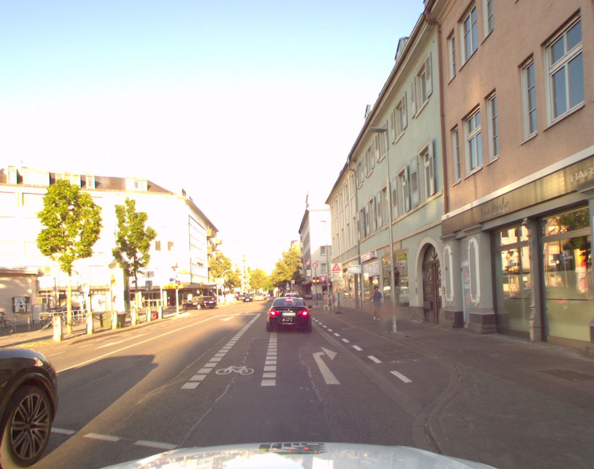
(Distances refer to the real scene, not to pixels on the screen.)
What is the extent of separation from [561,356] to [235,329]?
13417 millimetres

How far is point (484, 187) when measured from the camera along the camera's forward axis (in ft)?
39.6

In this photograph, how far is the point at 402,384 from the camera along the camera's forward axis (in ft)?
22.0

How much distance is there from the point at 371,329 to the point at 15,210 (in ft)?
176

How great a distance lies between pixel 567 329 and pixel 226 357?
32.8ft

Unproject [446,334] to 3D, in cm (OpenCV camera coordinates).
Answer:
(447, 301, 1207)

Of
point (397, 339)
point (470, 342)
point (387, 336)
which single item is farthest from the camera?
point (387, 336)

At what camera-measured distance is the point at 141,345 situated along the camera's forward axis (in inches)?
536

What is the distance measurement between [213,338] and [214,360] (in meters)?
5.52

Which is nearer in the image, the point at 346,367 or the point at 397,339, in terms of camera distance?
the point at 346,367

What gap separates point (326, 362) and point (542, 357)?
4344mm

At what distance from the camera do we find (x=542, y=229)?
32.9 feet

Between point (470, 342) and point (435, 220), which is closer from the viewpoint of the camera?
point (470, 342)

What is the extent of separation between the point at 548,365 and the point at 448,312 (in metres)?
7.16

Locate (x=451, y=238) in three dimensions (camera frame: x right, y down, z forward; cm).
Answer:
(514, 20, 1389)

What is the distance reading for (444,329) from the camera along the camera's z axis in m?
13.4

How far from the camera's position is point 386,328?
50.6 ft

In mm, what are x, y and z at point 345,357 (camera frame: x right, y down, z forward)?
(1160, 2998, 9669)

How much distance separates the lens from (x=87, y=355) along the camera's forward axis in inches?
461

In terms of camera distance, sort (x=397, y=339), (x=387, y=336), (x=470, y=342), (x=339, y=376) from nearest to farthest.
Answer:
(x=339, y=376) < (x=470, y=342) < (x=397, y=339) < (x=387, y=336)

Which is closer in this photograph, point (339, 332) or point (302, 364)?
point (302, 364)

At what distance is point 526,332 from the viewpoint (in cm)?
1037

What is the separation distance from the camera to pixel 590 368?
6.49m
